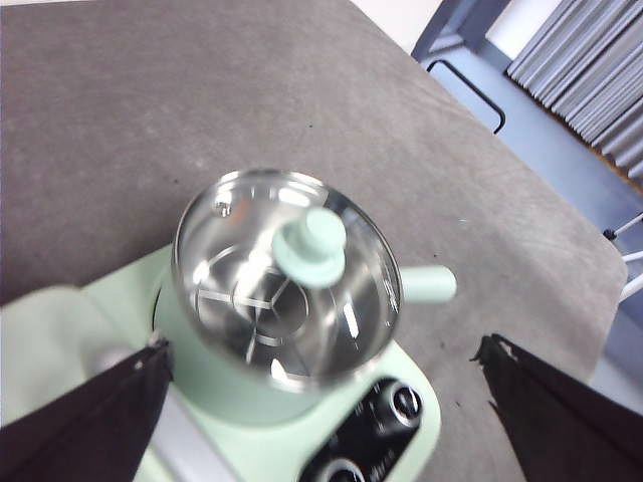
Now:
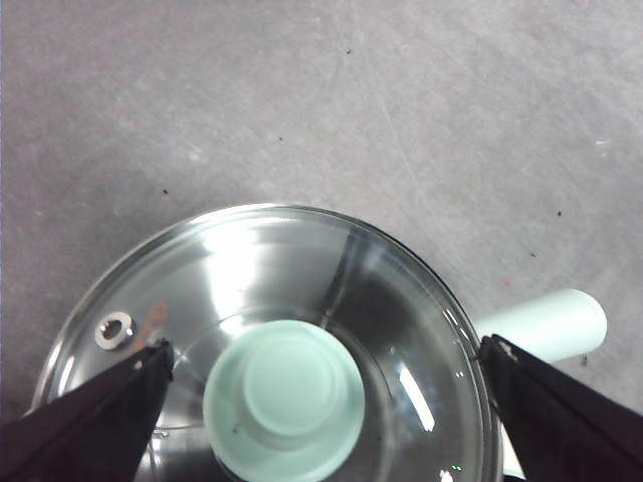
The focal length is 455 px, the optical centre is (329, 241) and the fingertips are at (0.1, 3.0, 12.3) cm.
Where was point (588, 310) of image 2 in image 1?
[447, 276]
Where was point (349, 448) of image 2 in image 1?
[340, 271]
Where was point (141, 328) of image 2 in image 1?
[233, 212]
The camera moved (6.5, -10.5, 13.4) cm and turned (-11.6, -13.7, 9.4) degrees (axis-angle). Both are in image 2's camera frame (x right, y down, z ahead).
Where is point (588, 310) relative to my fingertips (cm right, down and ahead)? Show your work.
Match in image 1: (447, 276)
Lens distortion: small
Corrected for the turn = (447, 276) rotated by (11.6, 13.7, -9.4) degrees = (572, 151)
Parallax in y = 151 − 310 = -159 px
Pixels from centre = 151 − 241 = -90 px
Depth = (focal length × move down − pixels from centre × move ahead) ÷ parallax = (455 × (-10.5) − (-90) × 13.4) ÷ (-159) = (-4777.5 − (-1206)) ÷ (-159) = -3571.5 ÷ (-159) = 22.5 cm
Right of the camera = (x − centre x) × depth ÷ focal length = (588 − 329) × 22.5 ÷ 455 = 12.8 cm
Down from the camera = (y − centre y) × depth ÷ focal length = (310 − 241) × 22.5 ÷ 455 = 3.4 cm
Offset = (right, down, depth) − fingertips = (12.8, 3.4, 22.5) − (0.1, 3.0, 12.3) = (12.7, 0.4, 10.2) cm
Would closing now pinch that exact spot? no
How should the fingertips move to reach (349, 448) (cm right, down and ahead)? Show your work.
Match in image 1: (340, 271)
Lens distortion: small
Corrected for the turn = (340, 271) rotated by (11.6, 13.7, -9.4) degrees = (449, 166)
Parallax in y = 166 − 448 = -282 px
Pixels from centre = 166 − 241 = -75 px
Depth = (focal length × move down − pixels from centre × move ahead) ÷ parallax = (455 × (-10.5) − (-75) × 13.4) ÷ (-282) = (-4777.5 − (-1005)) ÷ (-282) = -3772.5 ÷ (-282) = 13.4 cm
Right of the camera = (x − centre x) × depth ÷ focal length = (349 − 329) × 13.4 ÷ 455 = 0.6 cm
Down from the camera = (y − centre y) × depth ÷ focal length = (448 − 241) × 13.4 ÷ 455 = 6.1 cm
Offset = (right, down, depth) − fingertips = (0.6, 6.1, 13.4) − (0.1, 3.0, 12.3) = (0.5, 3.1, 1.1) cm
Would closing now pinch that exact spot? no
